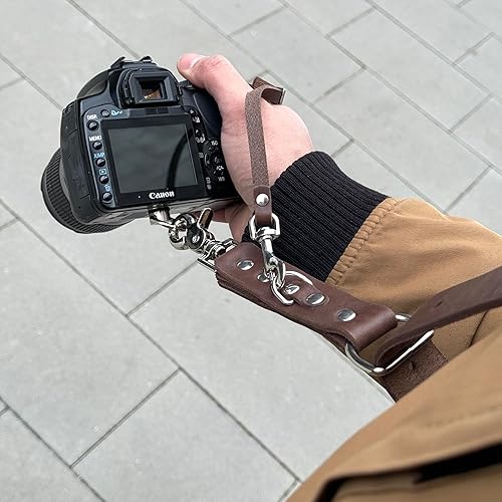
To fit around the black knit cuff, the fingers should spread 8.1 cm.
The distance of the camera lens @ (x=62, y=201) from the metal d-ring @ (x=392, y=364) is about 30.0 cm.
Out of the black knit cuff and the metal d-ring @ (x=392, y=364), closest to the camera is the metal d-ring.
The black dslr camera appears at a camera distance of 75.7 cm.
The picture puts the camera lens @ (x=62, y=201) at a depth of 80.1 cm.
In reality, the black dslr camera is 13.7 cm wide.
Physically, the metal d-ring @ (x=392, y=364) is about 5.1 cm in length.
